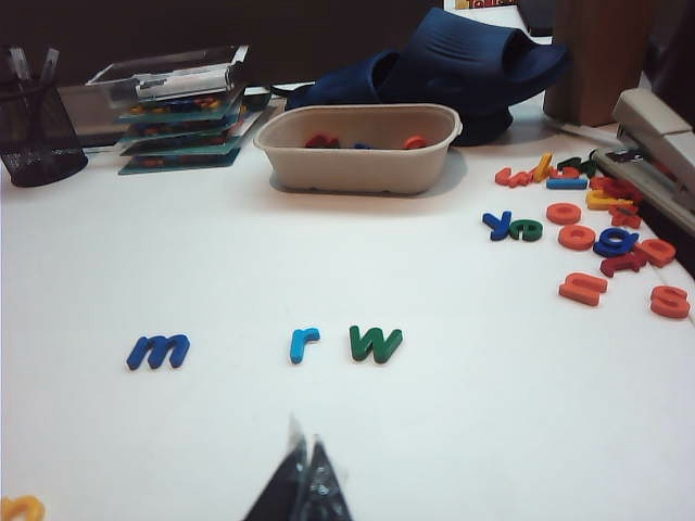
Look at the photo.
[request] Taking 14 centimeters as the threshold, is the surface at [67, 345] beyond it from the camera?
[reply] Yes.
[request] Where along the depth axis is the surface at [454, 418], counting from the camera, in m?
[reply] About 0.25 meters.
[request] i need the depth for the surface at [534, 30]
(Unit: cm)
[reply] About 85 centimeters.
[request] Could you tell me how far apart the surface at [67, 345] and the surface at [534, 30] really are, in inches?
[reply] About 33 inches.
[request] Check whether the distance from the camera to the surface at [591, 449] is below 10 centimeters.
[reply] No.
